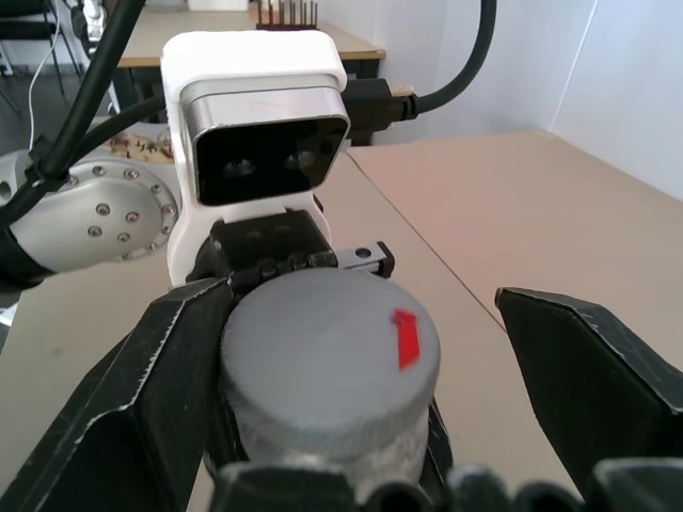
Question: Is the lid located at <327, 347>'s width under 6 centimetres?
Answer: Yes.

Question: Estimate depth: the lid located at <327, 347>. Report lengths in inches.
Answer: Around 3.3 inches.

